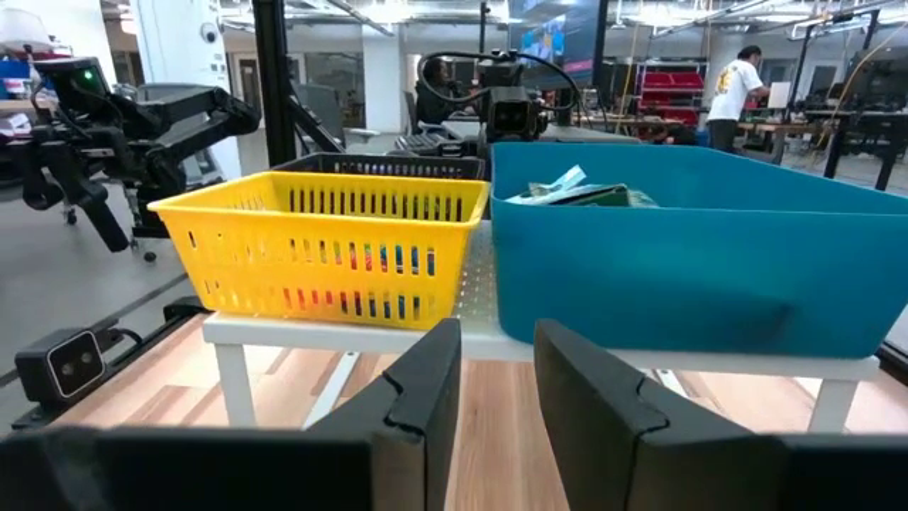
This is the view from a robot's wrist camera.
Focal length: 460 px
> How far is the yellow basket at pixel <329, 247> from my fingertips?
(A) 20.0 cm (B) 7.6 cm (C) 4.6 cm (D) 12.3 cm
(D)
